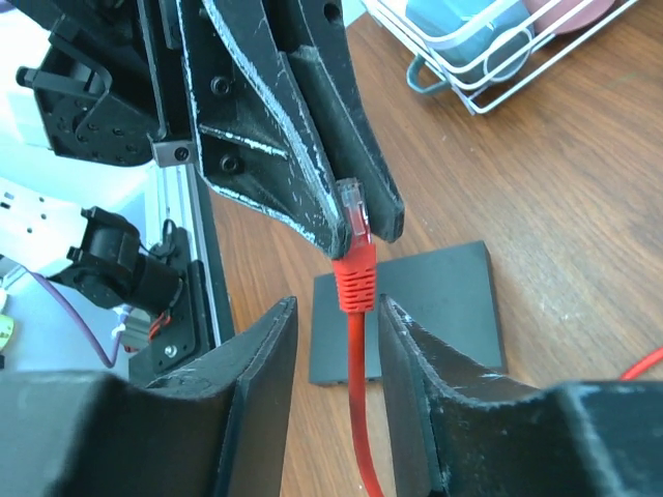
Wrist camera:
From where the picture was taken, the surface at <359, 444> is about 16 centimeters away.
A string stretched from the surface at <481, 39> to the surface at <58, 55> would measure 30 centimeters.
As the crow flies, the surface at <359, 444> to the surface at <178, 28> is 17 centimeters.
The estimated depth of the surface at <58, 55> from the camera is 22 centimeters.
